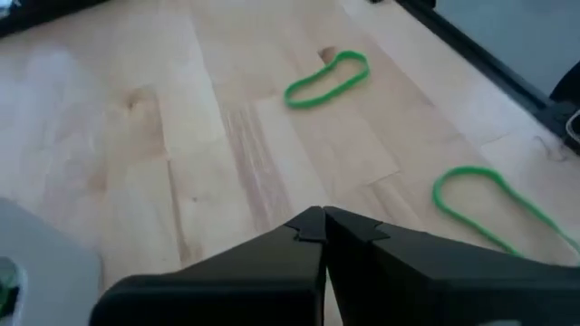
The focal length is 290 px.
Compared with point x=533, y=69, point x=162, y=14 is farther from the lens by 5.3 inches.
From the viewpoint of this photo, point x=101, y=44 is 12.7 inches away.
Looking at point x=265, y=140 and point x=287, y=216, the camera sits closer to point x=287, y=216.
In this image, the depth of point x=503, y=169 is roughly 6.5 inches.
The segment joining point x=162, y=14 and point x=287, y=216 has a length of 11.8 inches.
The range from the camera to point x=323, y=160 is 7.5 inches.
